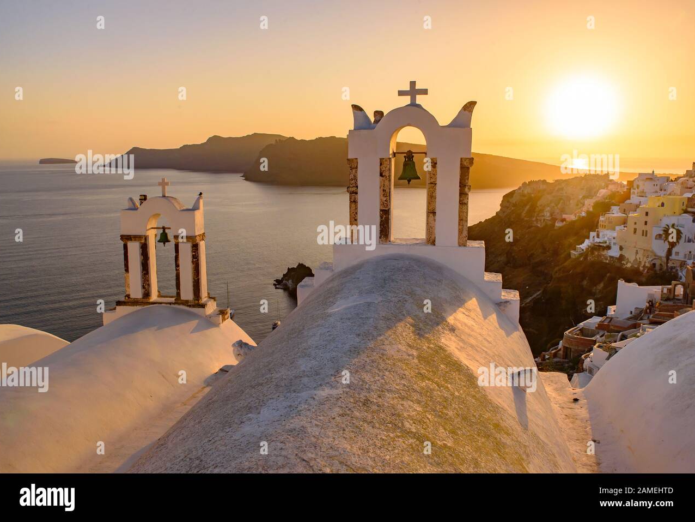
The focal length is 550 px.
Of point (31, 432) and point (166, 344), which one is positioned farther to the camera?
point (166, 344)

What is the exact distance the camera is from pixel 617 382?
7214mm

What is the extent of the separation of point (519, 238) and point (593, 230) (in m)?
10.7

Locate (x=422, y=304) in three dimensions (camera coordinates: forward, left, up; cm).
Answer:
(557, -75, -43)

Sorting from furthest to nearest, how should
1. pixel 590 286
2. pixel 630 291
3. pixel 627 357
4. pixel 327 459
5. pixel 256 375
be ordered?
pixel 590 286
pixel 630 291
pixel 627 357
pixel 256 375
pixel 327 459

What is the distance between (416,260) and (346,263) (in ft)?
3.67

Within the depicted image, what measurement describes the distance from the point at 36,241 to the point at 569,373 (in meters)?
64.8

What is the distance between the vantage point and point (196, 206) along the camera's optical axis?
36.4 ft

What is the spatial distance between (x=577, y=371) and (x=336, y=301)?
2185 cm

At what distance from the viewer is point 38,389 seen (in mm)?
7016

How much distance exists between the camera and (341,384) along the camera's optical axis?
3.42 m

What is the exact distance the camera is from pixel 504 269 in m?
67.1

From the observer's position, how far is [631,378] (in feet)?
22.7

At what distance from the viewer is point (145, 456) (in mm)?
3986

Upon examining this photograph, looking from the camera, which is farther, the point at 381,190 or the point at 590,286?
the point at 590,286

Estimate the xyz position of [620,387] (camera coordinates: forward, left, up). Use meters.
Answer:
(7.04, -3.46, -1.60)

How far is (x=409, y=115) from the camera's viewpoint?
7.85m

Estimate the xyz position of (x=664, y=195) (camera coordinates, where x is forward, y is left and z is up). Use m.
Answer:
(64.45, -36.88, 7.66)

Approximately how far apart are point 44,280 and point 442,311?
5282cm

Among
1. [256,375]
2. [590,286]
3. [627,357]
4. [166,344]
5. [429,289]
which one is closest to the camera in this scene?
[256,375]

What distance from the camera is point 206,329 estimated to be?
10784 millimetres

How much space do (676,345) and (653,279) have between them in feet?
152

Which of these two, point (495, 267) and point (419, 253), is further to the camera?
point (495, 267)
